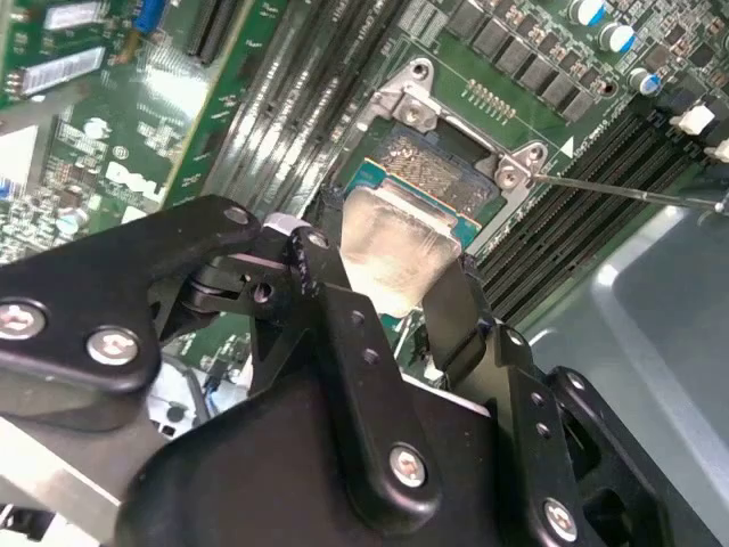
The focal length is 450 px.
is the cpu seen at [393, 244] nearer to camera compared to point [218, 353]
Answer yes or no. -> yes
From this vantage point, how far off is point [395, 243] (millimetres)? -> The depth is 145 mm.
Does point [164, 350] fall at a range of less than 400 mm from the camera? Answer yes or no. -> yes
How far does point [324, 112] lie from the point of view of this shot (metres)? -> Somewhere near 0.166 m.
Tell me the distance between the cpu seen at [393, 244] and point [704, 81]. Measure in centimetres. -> Just about 12.8 cm.
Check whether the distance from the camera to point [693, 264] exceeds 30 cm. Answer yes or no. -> no
